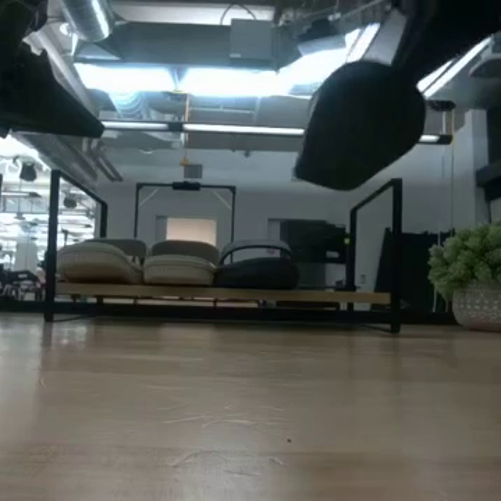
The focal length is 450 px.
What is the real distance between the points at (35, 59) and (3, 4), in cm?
6.3
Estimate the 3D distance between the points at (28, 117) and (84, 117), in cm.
4.8
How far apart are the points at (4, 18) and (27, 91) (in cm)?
6.5
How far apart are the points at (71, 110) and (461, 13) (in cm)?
31.0
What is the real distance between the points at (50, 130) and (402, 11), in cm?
33.2
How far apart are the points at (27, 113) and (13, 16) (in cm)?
8.4
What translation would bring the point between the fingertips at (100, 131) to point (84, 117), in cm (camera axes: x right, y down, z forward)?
-1.0, -0.8, -1.6
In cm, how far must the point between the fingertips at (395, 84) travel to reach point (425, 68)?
2.2
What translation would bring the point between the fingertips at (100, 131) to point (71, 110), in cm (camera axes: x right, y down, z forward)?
-1.9, -1.2, -2.3
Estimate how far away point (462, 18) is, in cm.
31.8
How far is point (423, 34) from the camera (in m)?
0.32
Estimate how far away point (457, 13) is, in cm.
31.6
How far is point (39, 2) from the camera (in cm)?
37.0
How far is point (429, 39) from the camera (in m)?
0.32
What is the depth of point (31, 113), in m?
0.37
